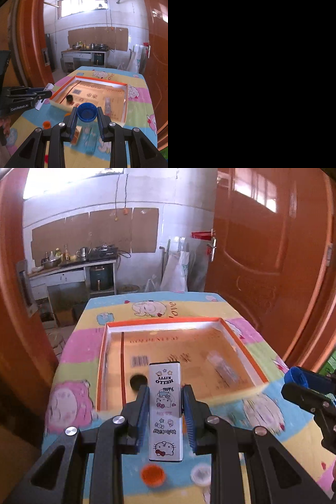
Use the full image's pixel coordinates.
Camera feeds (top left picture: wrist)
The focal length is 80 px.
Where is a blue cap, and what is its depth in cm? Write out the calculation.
Pixel: (87, 112)
Edges: (87, 102), (87, 122)
Size in pixels = 122 - 102 = 20 px
Physical size ~ 3.0 cm
Distance = focal length * physical size / size in pixels = 80 * 3.0 / 20 = 12.0 cm
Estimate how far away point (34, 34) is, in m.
0.248
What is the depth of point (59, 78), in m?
2.228
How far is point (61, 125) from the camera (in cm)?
7.1
